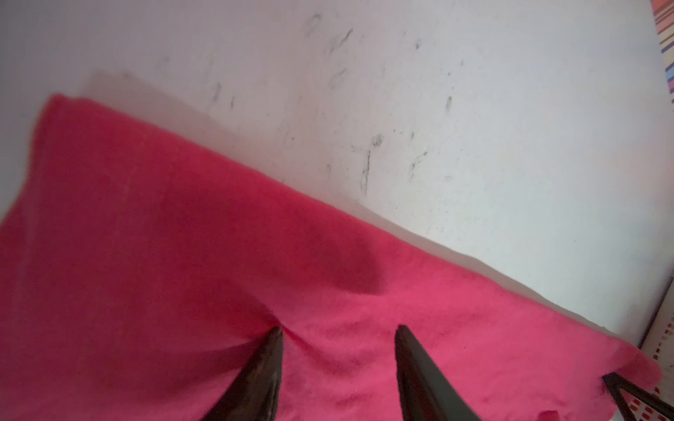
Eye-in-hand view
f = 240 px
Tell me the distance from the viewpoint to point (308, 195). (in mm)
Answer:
91 mm
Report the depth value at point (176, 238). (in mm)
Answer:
73 mm
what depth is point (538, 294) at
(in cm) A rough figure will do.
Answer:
19 cm
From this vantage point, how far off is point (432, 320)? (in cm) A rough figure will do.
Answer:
14 cm
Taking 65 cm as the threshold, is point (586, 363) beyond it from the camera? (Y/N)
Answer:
N
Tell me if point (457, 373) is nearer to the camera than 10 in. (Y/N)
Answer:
Y
